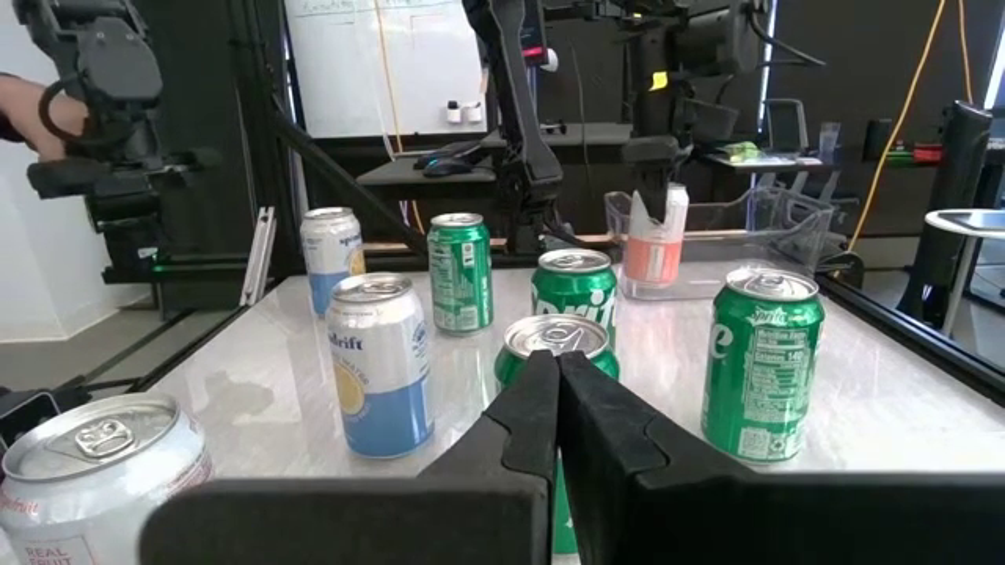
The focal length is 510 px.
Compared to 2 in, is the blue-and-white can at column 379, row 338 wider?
Yep.
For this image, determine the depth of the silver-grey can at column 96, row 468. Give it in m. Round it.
0.18 m.
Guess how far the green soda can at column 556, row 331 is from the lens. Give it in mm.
256 mm.
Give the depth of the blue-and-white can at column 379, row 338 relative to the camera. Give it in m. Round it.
0.33 m.
